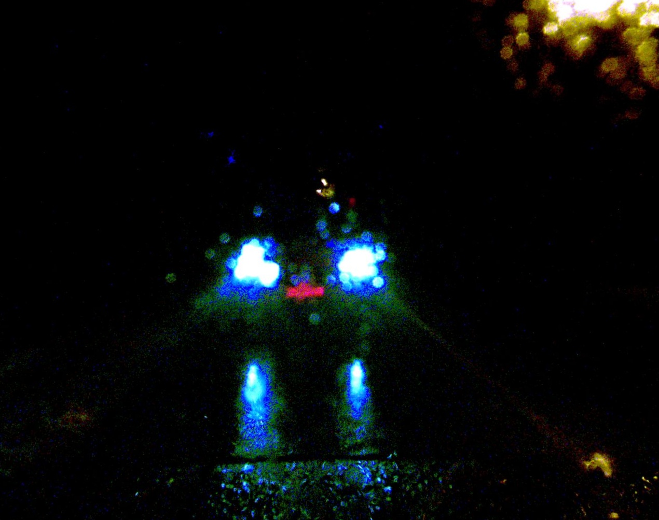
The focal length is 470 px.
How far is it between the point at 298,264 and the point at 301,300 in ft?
1.71

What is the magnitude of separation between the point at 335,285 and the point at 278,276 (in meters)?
0.77

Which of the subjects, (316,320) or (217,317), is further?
(217,317)

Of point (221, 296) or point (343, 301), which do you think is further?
point (221, 296)

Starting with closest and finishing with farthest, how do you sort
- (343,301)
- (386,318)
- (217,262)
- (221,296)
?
1. (343,301)
2. (386,318)
3. (221,296)
4. (217,262)

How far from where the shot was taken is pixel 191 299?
30.4 feet

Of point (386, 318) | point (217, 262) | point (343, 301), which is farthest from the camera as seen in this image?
point (217, 262)

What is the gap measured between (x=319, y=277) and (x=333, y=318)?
1316 mm

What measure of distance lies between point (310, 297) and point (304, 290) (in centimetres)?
13

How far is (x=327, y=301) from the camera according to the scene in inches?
249

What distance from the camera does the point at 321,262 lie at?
6.55m

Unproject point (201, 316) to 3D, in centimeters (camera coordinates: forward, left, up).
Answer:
(773, 210, -93)

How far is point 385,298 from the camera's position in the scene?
9.14 m

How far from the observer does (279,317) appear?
636 cm

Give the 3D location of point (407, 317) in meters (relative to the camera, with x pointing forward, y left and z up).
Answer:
(7.51, -1.20, -0.88)

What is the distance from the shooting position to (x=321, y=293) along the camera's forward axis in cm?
631

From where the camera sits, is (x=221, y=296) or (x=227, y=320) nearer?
(x=227, y=320)

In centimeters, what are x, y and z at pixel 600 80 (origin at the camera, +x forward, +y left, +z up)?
(1178, -671, 445)

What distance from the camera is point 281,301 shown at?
623cm

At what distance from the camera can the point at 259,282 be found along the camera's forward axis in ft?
21.6

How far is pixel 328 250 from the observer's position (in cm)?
712

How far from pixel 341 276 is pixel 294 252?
924mm

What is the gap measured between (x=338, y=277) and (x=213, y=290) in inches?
189
